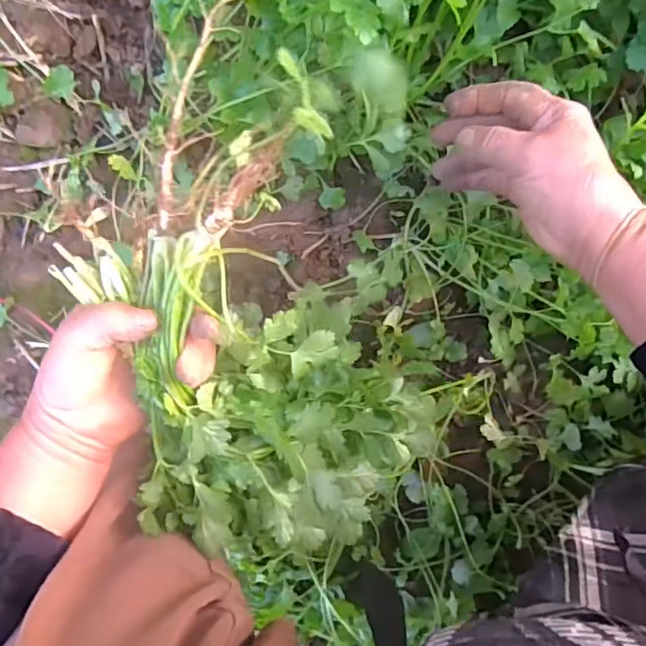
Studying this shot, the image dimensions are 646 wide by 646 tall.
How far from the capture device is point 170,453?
34.5 centimetres

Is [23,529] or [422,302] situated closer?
[23,529]

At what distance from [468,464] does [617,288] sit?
0.35 m

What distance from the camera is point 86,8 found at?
473mm

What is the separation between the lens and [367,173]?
548 millimetres

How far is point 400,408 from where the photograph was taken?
0.44 meters

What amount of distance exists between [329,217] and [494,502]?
340 millimetres

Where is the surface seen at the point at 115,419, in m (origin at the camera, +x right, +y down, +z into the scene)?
(-0.123, 0.057, 0.339)

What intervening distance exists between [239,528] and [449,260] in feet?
1.01

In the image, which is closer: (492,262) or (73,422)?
(73,422)

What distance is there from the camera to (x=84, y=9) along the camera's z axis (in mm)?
472

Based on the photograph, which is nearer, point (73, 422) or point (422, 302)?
point (73, 422)

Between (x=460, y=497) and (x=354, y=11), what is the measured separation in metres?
0.48

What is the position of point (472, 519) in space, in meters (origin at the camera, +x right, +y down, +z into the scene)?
(0.153, 0.201, 0.591)

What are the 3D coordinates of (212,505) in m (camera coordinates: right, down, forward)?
(-0.065, 0.106, 0.337)

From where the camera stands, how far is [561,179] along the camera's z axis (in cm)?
29.4

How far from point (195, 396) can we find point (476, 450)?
372mm

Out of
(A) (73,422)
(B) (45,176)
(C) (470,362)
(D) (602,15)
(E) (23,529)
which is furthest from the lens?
(C) (470,362)

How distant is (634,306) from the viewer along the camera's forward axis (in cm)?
29.9

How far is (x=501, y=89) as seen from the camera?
342 millimetres

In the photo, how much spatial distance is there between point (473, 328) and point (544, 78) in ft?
0.79

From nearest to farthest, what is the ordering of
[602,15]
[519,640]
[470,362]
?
[519,640]
[602,15]
[470,362]

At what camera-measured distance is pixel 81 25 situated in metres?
0.48
